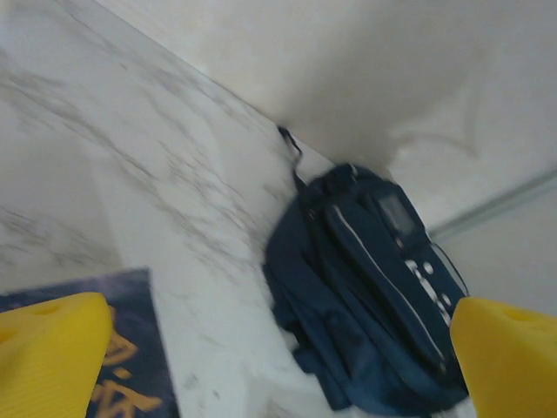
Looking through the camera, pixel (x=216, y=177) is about 42.3 cm away.
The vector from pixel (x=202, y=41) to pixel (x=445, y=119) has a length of 43.5 cm.
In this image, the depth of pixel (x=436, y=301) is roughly 54.5 cm.
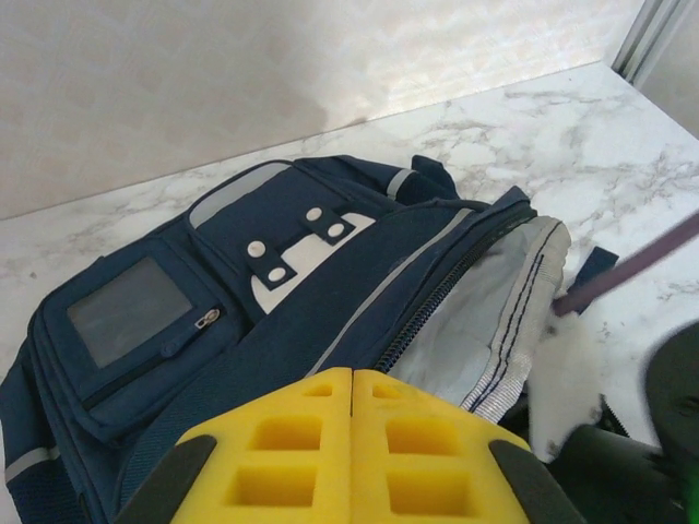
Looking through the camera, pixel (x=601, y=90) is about 57.8 cm away.
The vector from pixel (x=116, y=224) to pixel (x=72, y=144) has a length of 9.0 cm.
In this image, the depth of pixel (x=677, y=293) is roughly 40.6 cm.
